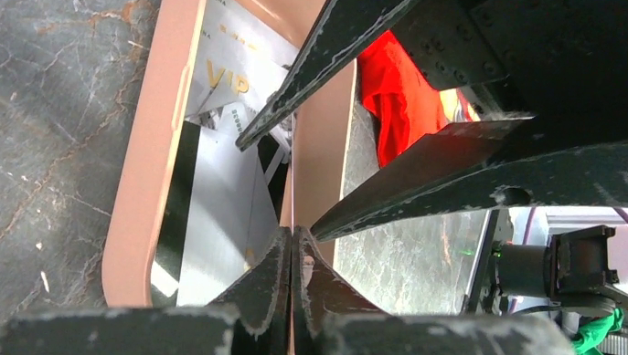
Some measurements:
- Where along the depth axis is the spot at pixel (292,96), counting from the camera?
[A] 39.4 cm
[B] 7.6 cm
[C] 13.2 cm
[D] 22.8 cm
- C
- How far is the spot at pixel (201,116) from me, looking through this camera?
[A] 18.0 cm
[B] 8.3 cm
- A
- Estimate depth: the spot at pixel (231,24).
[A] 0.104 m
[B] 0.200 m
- B
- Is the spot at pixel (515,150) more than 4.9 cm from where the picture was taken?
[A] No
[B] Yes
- B
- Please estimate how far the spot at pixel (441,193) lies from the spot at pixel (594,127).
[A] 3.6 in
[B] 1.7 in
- B
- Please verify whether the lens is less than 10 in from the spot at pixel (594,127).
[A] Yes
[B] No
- A
